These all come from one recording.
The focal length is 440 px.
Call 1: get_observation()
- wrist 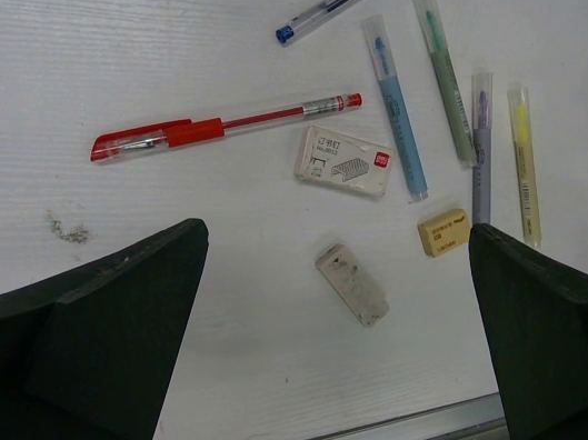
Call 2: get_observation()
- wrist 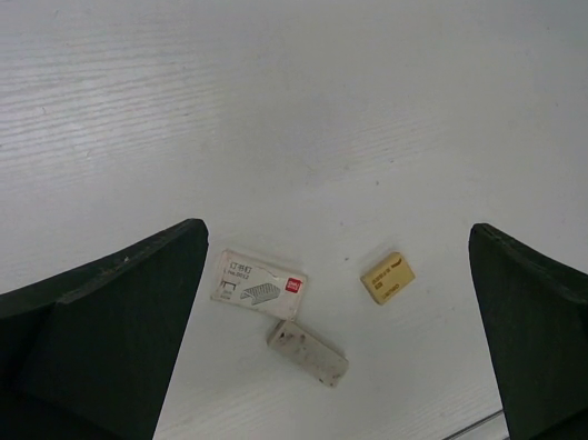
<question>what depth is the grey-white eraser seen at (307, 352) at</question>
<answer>Maybe 278 mm.</answer>
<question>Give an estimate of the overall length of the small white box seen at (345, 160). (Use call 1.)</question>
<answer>57 mm.</answer>
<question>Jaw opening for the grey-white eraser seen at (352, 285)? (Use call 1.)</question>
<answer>I'd say 23 mm.</answer>
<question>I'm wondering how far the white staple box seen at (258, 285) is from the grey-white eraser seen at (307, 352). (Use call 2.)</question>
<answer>I get 55 mm.</answer>
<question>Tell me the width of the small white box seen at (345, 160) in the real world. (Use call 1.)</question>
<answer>Something like 31 mm.</answer>
